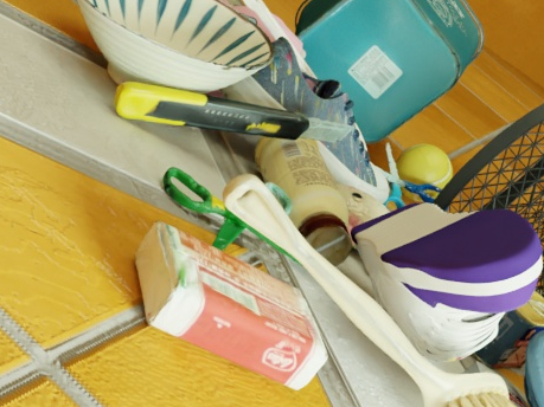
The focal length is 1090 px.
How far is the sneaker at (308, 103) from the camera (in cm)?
101.3
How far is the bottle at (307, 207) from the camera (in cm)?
88.7
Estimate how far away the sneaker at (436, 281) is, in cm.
77.9
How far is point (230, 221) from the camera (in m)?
0.791
